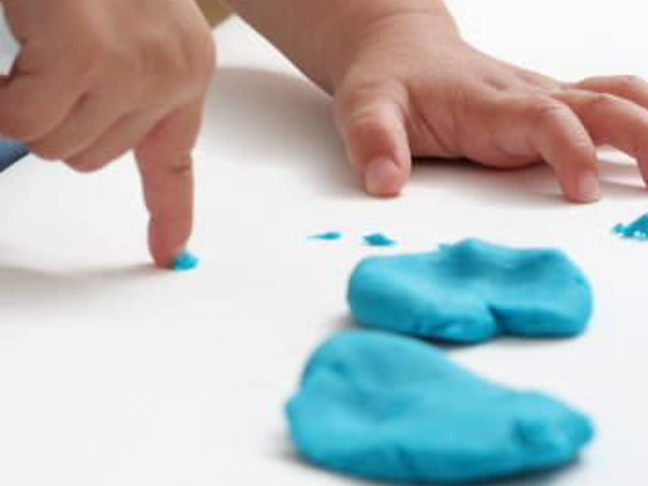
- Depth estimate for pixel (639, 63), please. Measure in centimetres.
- 73.0 cm
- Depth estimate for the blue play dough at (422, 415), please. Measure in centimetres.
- 51.8 cm
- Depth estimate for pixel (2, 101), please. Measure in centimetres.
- 57.7 cm
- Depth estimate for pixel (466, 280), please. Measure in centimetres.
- 58.3 cm
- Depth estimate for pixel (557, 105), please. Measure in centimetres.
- 66.8 cm
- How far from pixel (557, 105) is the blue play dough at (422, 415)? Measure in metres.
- 0.169 m
